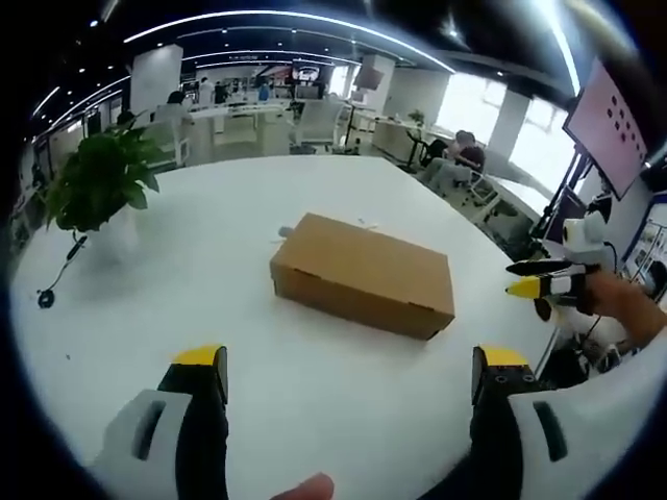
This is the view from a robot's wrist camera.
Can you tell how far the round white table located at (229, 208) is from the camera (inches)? Maybe 21.5 inches.
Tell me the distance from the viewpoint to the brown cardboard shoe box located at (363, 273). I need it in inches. Maybe 13.2 inches.
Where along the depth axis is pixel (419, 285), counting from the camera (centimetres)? Roughly 33.6 centimetres from the viewpoint.
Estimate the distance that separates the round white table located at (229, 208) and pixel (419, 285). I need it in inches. They're about 20.6 inches apart.
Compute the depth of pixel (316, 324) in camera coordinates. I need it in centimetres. Estimated at 35.2 centimetres.
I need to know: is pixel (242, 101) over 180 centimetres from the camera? yes
